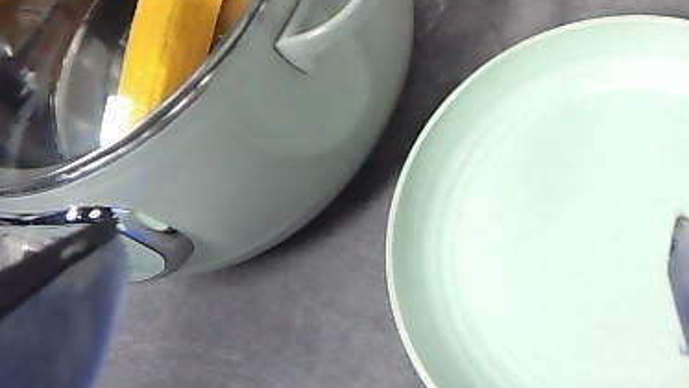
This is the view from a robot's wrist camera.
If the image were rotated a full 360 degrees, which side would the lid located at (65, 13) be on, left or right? left
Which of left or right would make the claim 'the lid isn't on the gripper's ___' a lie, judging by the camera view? left
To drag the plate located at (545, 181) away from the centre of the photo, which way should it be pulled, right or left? right
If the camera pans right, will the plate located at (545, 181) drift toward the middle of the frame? yes
